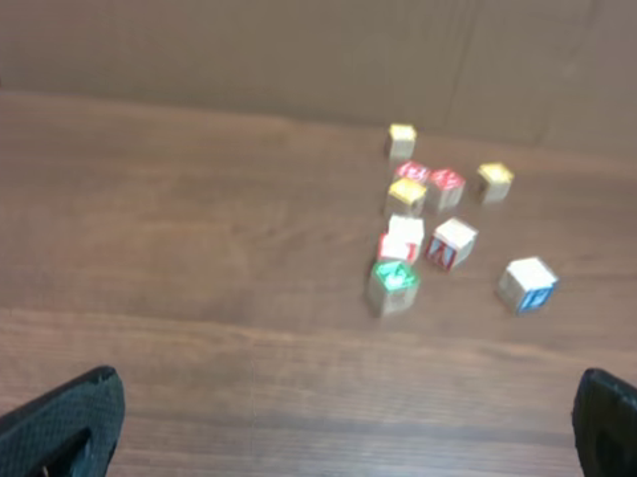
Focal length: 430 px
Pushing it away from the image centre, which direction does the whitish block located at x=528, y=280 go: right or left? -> Right.
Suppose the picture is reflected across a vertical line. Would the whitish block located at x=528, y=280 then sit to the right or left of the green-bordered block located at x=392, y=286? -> Left.
